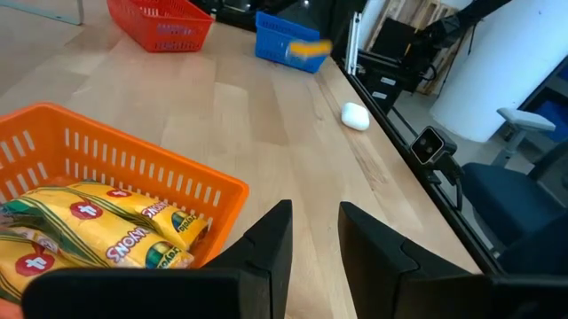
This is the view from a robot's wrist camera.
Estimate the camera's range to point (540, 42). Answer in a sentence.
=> I'd say 235.9 centimeters.
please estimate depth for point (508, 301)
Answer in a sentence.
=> I'd say 3.6 centimeters.
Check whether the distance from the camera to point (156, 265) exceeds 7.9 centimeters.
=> yep
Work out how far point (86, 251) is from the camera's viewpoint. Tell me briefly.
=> 16.2 centimeters from the camera.
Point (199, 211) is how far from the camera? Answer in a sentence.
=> It's about 22.8 centimeters away.
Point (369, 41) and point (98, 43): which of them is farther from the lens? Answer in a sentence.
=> Point (369, 41) is farther.
